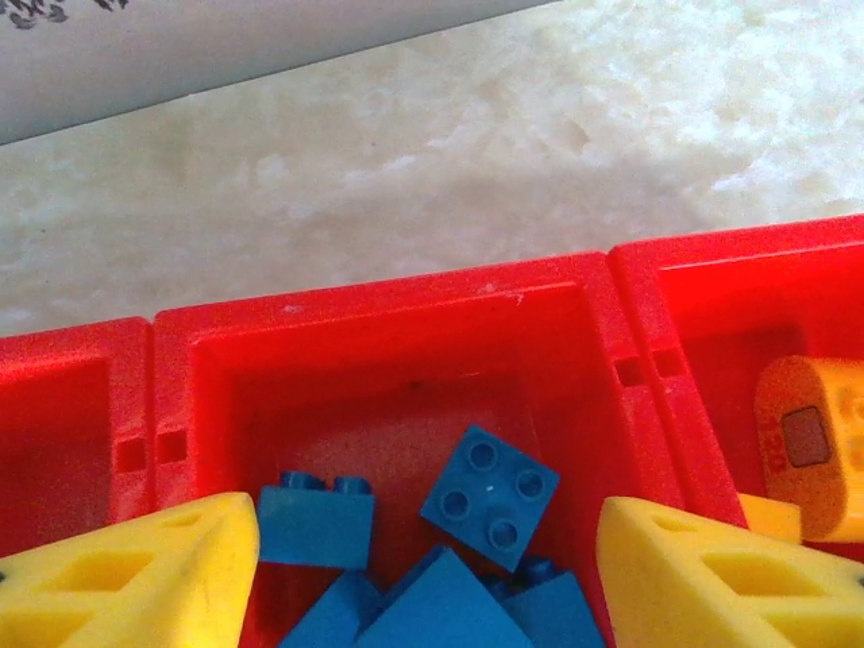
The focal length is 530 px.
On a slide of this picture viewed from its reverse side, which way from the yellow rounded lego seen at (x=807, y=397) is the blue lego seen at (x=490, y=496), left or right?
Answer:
Right
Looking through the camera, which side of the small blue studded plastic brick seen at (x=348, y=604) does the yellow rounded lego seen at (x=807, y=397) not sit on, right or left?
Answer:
Left
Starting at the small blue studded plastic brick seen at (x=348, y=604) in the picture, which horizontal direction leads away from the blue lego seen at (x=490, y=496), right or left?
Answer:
Left
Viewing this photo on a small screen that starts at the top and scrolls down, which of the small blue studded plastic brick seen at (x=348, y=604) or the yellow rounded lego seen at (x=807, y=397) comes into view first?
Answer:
The yellow rounded lego
